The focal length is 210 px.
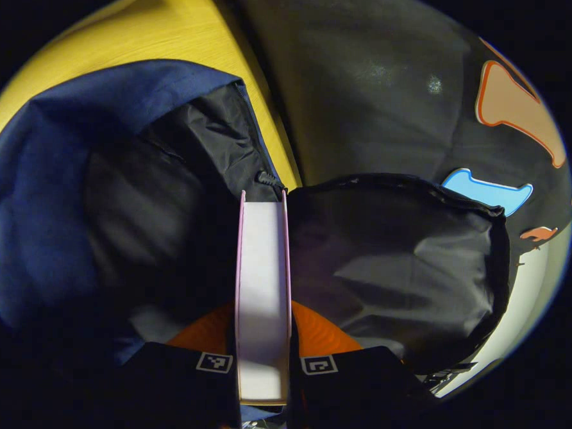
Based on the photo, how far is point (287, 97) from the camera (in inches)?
11.31

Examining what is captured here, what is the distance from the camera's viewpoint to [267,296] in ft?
0.342

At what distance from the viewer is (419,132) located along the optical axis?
23.9cm

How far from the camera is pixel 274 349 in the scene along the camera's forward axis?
8.9 cm

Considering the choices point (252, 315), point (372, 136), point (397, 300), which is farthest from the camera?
point (372, 136)

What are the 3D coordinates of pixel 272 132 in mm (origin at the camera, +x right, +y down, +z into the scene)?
(-21, -167, 338)

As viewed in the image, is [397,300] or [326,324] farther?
[397,300]

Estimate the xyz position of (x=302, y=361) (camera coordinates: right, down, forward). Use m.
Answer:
(0.009, 0.069, 0.063)

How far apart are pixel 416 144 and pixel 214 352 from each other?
1.215 ft

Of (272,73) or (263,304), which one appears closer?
(263,304)

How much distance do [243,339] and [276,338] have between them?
18 millimetres

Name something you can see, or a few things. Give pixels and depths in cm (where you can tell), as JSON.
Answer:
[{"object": "pink-covered book", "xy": [263, 280], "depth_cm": 10.9}, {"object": "blue schoolbag", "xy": [31, 196]}]

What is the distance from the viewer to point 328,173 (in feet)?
1.373

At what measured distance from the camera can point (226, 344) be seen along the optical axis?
0.074 meters

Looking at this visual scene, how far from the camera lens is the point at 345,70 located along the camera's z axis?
18.9 cm

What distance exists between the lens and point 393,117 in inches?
9.26

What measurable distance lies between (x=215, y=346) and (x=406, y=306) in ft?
0.440

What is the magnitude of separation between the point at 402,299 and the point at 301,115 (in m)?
0.328
